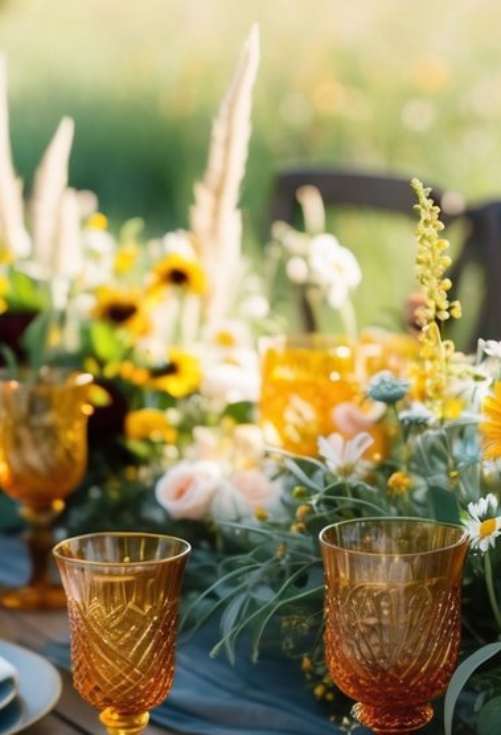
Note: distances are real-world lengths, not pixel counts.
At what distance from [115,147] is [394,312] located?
17.2 feet

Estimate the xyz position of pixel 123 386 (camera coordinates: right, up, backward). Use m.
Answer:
(-0.13, -0.02, -1.73)

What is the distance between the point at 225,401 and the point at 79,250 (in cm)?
41

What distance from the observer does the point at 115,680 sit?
112cm

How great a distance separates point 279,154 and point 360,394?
447cm

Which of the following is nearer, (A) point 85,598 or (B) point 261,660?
(A) point 85,598

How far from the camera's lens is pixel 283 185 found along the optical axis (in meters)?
3.15

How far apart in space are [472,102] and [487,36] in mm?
984

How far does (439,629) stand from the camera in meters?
1.03

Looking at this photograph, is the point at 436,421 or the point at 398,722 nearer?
the point at 398,722

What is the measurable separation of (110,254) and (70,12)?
33.4ft

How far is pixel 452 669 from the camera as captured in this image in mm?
1053

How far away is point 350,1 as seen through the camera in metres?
7.43

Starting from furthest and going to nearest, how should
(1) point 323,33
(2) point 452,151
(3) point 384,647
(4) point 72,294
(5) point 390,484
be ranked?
(1) point 323,33, (2) point 452,151, (4) point 72,294, (5) point 390,484, (3) point 384,647

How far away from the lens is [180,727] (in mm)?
1259

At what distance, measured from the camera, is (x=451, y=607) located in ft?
3.41

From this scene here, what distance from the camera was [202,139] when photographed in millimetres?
6553

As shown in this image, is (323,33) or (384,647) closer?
(384,647)

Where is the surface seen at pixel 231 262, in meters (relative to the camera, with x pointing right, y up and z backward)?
(-0.02, 0.11, -1.82)

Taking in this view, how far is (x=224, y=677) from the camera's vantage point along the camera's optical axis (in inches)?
52.5

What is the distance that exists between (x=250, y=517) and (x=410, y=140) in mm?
4335

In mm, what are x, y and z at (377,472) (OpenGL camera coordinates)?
(100, -83, -1328)

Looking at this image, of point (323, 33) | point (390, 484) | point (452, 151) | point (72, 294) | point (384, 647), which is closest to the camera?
point (384, 647)
